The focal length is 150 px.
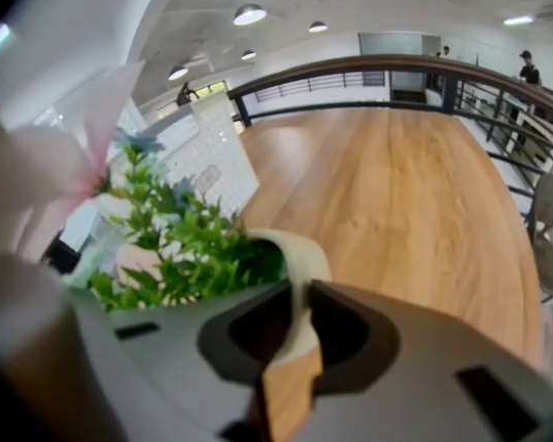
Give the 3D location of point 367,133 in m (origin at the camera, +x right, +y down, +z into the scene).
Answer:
(0.257, -0.255, 0.361)

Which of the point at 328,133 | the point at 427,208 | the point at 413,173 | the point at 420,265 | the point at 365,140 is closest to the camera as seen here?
the point at 420,265

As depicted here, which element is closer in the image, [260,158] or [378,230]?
[378,230]

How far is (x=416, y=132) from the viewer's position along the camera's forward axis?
294 millimetres

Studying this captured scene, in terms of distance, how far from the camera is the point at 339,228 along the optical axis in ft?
0.74

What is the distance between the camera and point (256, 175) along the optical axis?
16.02 inches

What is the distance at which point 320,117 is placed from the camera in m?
0.54

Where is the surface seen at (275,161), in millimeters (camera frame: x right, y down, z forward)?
(-4, -167, 418)

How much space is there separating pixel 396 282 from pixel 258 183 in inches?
13.44

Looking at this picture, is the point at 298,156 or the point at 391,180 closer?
the point at 391,180

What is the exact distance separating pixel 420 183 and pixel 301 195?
23.3cm

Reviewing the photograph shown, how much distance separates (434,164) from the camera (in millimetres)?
216

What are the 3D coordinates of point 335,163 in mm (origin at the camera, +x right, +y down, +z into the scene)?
(133, -133, 324)

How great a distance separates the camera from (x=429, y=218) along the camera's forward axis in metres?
0.17

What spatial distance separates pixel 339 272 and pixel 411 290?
93 millimetres

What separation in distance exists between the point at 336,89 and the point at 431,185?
658.2 centimetres

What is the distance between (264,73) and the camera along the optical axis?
16.167 feet

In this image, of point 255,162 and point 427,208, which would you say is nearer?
point 427,208

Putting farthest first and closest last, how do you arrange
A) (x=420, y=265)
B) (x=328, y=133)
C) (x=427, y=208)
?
(x=328, y=133)
(x=427, y=208)
(x=420, y=265)

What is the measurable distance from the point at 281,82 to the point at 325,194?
80.4 cm

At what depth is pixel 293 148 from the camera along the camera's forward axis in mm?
431

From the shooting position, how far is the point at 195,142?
7.87 inches

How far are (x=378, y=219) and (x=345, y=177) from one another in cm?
11.8
